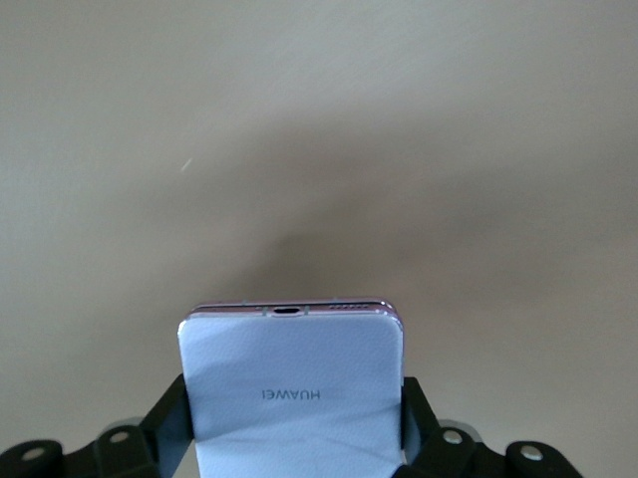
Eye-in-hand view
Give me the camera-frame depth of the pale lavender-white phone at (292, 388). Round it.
Around 12 centimeters.
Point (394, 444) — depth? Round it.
Maybe 13 centimeters.
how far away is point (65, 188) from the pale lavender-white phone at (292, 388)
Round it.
Around 20 centimeters.
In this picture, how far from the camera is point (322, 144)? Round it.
I'd estimate 22 centimeters.
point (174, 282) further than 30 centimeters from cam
No
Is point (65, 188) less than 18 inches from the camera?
Yes
